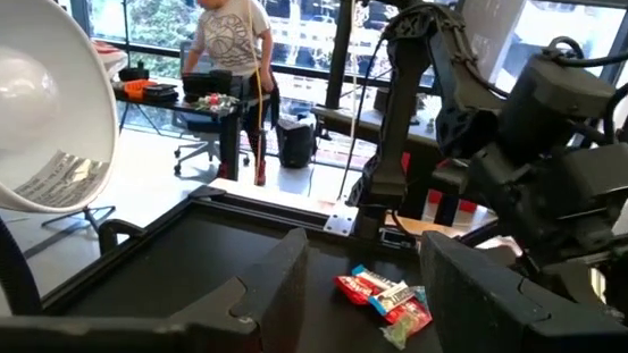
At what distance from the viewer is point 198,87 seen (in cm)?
213.8

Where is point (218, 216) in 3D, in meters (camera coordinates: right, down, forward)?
(-0.192, 0.080, 0.741)

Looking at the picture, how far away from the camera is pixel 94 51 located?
261 millimetres

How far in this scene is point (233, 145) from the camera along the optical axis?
7.610 ft

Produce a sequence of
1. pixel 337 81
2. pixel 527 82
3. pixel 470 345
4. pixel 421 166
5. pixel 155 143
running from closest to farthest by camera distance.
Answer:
pixel 470 345
pixel 527 82
pixel 421 166
pixel 337 81
pixel 155 143

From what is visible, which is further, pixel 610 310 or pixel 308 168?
pixel 308 168

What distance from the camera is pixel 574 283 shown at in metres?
0.238

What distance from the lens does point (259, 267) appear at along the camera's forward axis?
78 mm

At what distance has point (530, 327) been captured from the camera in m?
0.053

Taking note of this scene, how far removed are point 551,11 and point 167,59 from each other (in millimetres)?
3243

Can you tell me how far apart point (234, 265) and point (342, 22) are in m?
0.786

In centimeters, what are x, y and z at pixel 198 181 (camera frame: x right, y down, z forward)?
(-90.2, 3.7, 287.5)

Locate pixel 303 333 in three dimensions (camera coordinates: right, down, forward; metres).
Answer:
(-0.014, 0.206, 0.479)

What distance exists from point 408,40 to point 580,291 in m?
0.423

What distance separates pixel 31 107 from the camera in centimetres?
21.7

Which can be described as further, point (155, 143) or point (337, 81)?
point (155, 143)

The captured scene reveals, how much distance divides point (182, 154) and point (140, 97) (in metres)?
1.317

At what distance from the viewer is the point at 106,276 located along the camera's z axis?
53.8 centimetres

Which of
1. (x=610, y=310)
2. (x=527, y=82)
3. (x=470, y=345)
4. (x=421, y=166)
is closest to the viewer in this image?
(x=470, y=345)

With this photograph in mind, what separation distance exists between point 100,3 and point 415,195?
353.1 cm

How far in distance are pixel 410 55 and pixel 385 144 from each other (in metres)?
0.148

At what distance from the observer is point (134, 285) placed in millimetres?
528

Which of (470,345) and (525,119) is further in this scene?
(525,119)
